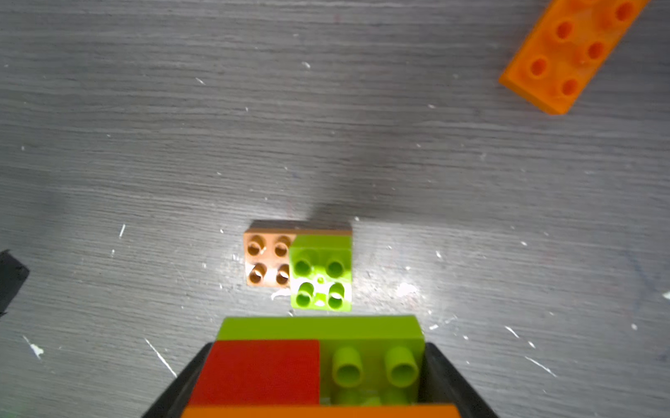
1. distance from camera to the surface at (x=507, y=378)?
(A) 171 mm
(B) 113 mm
(A) 171 mm
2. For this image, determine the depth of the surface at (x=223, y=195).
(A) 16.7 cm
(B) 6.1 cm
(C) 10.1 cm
(A) 16.7 cm
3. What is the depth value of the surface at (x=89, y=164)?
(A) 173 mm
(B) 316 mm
(A) 173 mm
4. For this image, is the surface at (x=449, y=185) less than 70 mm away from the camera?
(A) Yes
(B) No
(B) No
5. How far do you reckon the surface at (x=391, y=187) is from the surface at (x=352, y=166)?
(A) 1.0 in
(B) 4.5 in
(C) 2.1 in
(A) 1.0 in
